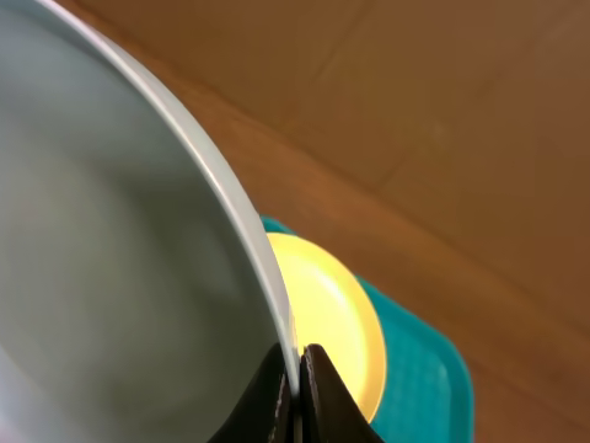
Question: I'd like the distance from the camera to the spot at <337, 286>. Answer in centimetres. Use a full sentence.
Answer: Seen from the camera, the spot at <337, 286> lies at a depth of 39.3 centimetres.

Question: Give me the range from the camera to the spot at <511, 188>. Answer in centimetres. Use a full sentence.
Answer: The spot at <511, 188> sits 48.1 centimetres from the camera.

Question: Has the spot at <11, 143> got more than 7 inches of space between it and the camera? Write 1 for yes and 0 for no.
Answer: 0

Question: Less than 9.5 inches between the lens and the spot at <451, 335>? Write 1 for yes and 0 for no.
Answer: 0

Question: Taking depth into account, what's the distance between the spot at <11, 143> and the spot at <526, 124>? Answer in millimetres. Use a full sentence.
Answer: The straight-line distance between the spot at <11, 143> and the spot at <526, 124> is 459 millimetres.

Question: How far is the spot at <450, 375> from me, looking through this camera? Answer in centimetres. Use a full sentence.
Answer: The camera is separated from the spot at <450, 375> by 41.5 centimetres.

